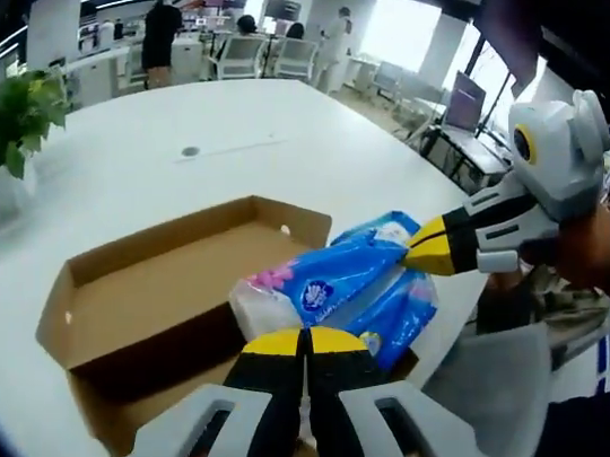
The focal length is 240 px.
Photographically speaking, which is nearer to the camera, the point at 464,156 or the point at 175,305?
the point at 175,305

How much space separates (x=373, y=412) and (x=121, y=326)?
21.6cm

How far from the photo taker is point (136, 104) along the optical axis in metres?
0.598

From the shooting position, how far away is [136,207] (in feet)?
1.096

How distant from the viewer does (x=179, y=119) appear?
0.562m

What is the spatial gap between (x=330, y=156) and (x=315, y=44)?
283.5cm

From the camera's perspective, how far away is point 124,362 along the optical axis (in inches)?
5.58

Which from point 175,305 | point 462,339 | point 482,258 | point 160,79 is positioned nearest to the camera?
point 482,258

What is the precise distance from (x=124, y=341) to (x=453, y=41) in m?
5.361

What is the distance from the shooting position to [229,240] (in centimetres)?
30.2

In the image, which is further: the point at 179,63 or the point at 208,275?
the point at 179,63

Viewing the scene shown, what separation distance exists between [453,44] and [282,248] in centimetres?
514.7

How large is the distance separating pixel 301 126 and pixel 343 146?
0.466 ft

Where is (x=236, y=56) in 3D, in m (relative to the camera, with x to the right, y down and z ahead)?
(-0.719, -1.783, 1.940)

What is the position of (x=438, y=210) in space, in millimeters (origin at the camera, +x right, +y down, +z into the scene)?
(339, -44, 535)

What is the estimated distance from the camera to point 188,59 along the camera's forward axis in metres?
2.066

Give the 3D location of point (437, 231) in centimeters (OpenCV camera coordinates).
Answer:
(10.4, 0.3, 16.6)

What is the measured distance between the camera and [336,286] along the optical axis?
0.137 meters

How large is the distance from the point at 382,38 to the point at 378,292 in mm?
5443

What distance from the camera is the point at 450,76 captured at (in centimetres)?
318.0

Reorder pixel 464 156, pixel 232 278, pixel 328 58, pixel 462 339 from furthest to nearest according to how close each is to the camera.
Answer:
pixel 328 58
pixel 464 156
pixel 462 339
pixel 232 278

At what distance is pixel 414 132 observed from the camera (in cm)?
221.9

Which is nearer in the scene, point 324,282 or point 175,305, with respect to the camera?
point 324,282
